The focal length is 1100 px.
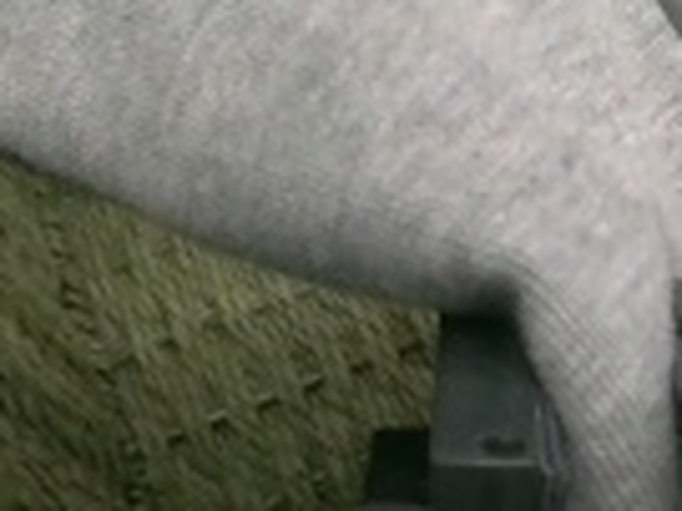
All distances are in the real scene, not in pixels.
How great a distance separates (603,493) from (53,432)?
140 mm

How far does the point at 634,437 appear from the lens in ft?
0.273

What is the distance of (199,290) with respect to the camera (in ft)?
0.880

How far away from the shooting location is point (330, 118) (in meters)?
0.086

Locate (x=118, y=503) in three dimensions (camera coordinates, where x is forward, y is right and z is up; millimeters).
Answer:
(229, -44, -51)

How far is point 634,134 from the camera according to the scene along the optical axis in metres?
0.095

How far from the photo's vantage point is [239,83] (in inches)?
3.48

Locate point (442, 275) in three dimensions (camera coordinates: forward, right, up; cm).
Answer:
(8.6, 0.8, -0.2)

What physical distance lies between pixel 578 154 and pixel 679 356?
19 mm

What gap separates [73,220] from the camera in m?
0.280

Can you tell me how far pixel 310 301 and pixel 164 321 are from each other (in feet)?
0.114

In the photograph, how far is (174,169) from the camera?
90 millimetres

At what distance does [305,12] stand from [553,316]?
0.102 ft

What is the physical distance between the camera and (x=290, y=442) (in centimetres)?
25.1

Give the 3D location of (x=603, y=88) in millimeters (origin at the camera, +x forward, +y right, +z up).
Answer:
(94, 23, 14)

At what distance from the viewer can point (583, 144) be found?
8.8 cm
